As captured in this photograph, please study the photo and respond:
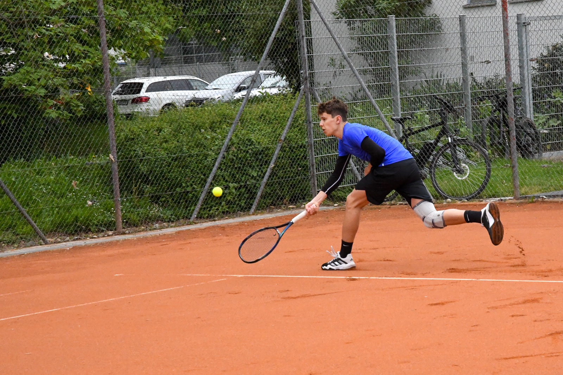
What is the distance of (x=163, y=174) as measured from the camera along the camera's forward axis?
19.0m

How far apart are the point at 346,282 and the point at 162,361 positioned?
137 inches

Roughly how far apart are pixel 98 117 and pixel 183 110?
1753 millimetres

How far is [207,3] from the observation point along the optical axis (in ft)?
69.3

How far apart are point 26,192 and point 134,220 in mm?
1679

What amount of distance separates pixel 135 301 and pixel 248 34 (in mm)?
10151

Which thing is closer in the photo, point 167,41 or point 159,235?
point 159,235

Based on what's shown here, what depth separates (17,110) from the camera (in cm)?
1731

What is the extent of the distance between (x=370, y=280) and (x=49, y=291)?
3.12 meters

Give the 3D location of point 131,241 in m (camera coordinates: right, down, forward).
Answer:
(-1.91, 0.69, 17.20)

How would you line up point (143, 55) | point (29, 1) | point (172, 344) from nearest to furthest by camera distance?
point (172, 344) < point (29, 1) < point (143, 55)

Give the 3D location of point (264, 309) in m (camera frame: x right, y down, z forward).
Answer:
(-0.12, 0.88, 9.70)

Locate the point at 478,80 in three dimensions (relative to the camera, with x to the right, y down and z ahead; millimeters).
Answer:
(3147, -1716, 21609)

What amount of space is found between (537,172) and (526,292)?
11.1 metres

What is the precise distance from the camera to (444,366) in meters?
6.78

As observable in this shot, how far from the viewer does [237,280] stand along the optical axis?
1180 centimetres

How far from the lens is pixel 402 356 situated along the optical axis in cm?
720

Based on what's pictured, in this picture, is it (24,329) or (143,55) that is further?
(143,55)

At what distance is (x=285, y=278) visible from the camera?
1165 cm

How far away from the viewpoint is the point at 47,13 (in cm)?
1764

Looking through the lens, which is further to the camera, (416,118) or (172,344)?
(416,118)

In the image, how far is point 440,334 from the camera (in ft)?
25.6

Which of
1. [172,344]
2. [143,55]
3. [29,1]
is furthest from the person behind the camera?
[143,55]
